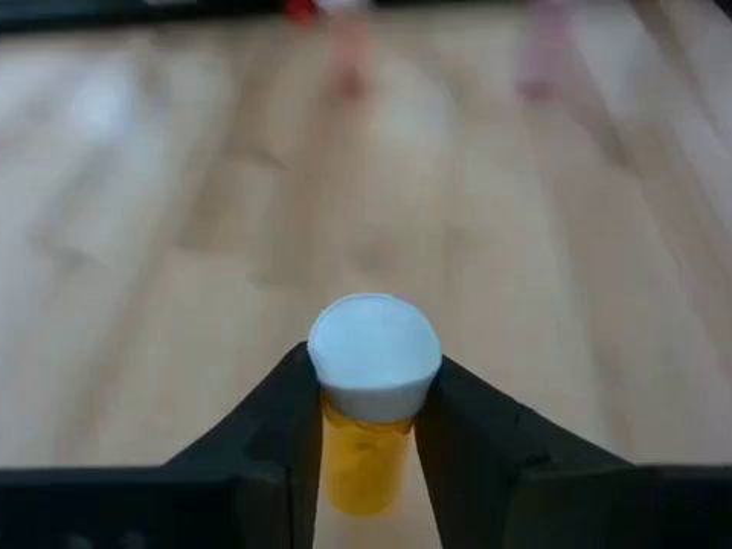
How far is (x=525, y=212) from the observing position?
23.7cm

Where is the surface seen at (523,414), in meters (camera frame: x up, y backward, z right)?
(-0.021, -0.075, 0.023)

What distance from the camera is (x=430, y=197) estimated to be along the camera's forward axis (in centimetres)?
24.8

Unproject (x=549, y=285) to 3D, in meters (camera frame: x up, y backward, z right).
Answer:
(-0.005, -0.208, 0.074)

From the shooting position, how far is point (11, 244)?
0.797ft

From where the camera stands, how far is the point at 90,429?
6.79 inches

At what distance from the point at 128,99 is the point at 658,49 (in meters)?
0.35

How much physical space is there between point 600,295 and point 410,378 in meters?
0.14

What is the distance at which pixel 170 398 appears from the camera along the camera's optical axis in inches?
7.09

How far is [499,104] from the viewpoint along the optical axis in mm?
300

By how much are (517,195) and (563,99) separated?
0.09 meters

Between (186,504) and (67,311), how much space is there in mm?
215

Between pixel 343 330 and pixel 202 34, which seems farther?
pixel 202 34

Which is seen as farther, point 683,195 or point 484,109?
point 484,109

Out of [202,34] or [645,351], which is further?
[202,34]

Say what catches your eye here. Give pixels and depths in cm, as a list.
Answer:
- white cap (375, 354): 9.0 cm

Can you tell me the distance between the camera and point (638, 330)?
7.53 inches

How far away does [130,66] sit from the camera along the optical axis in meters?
0.37
